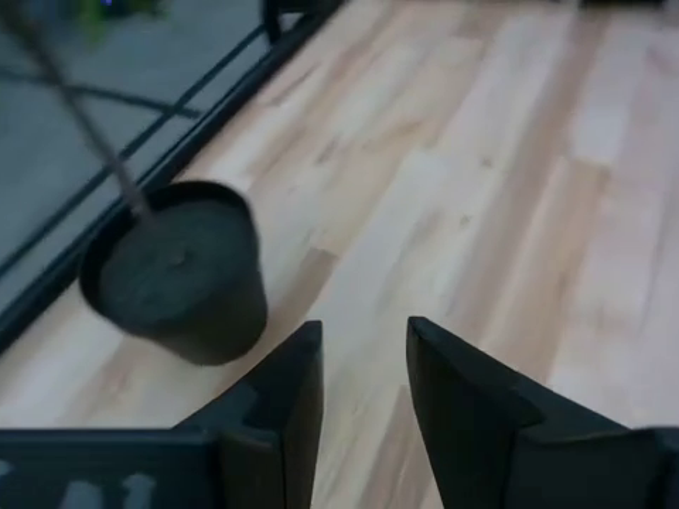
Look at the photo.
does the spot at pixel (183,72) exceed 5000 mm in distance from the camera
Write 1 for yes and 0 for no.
0
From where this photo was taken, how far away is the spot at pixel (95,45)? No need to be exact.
about 2711 mm
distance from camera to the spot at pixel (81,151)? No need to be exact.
about 2041 mm
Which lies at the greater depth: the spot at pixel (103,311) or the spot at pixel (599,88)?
the spot at pixel (599,88)
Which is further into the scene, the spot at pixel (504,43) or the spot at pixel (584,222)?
the spot at pixel (504,43)
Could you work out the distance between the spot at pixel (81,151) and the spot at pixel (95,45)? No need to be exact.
about 1085 mm
